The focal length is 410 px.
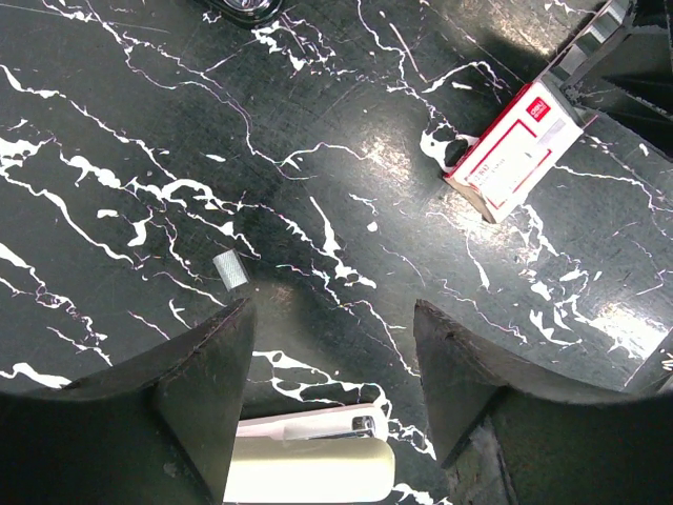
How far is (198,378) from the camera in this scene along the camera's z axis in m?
0.090

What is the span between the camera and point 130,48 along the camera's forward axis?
214 mm

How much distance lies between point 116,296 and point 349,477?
0.541 ft

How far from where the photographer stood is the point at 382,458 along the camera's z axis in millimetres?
208

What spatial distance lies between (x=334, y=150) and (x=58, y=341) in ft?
0.649

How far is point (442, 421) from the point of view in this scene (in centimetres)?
11.2

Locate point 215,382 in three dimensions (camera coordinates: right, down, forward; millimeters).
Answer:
(-31, 32, 102)

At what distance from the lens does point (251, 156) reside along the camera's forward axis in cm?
22.7

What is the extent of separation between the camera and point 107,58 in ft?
0.702

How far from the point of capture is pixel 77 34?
0.211 meters

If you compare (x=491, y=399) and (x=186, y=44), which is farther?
(x=186, y=44)

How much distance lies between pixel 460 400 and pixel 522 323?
17.9 centimetres

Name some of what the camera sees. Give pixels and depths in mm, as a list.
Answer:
- table (334, 311): 245 mm
- short grey staple strip (229, 269): 231 mm

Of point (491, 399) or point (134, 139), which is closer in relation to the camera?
point (491, 399)

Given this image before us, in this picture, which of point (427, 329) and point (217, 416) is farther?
point (427, 329)

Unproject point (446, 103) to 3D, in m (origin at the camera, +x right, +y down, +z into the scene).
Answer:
(0.060, -0.085, 0.226)

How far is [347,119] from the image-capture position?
225 mm

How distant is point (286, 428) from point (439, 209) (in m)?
0.159
